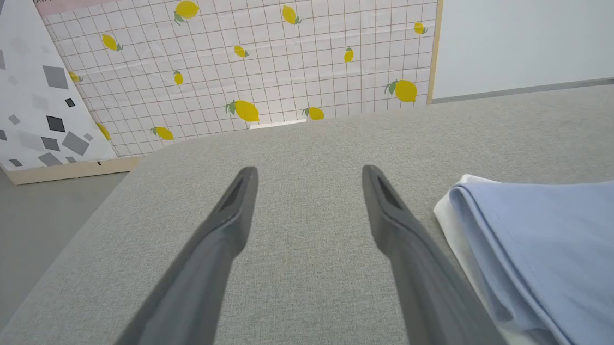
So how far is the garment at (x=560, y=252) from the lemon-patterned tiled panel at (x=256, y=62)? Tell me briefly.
0.870 meters

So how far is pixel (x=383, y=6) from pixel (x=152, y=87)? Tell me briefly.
0.806 meters

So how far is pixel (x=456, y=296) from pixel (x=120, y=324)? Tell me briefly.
0.264 meters

